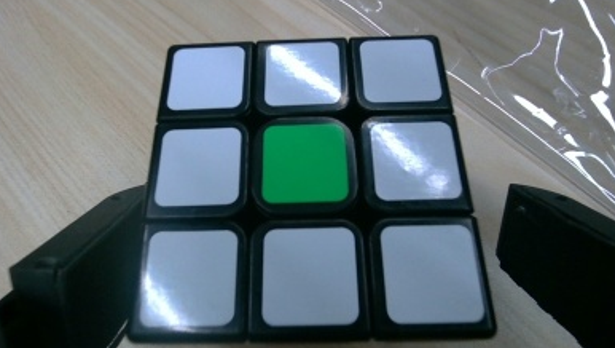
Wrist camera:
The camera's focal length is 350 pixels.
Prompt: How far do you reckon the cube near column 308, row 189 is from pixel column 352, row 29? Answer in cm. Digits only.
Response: 11

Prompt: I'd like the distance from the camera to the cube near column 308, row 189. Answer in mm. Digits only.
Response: 59

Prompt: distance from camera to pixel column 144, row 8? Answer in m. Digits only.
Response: 0.15

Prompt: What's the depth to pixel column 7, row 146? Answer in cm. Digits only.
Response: 13

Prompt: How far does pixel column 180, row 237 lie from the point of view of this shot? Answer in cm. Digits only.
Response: 6

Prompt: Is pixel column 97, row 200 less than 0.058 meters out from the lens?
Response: no

